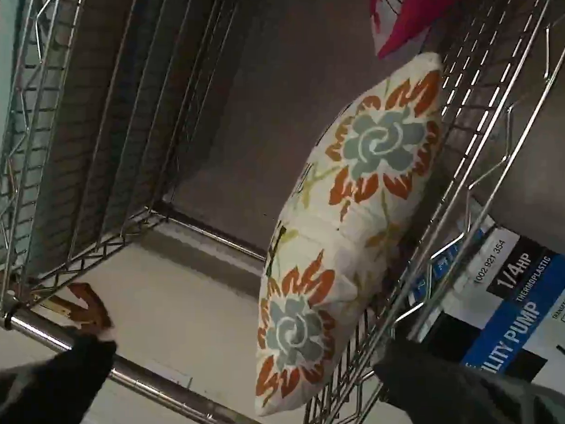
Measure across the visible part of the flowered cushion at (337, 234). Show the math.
Real size ≈ 31.6 cm
Edge pixels: (256, 411), (420, 54)
Size in pixels = sqrt((420 - 256)^2 + (411 - 54)^2) = 393 px
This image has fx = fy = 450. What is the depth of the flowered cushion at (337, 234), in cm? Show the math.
Distance = focal length * real size / size in pixels = 450 * 31.6 / 393 = 36.2 cm
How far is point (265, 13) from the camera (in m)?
0.839
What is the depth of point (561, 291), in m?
0.351
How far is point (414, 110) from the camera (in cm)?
33.5
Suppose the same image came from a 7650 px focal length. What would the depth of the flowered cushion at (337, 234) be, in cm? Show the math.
Distance = focal length * real size / size in pixels = 7650 * 31.6 / 393 = 615.1 cm
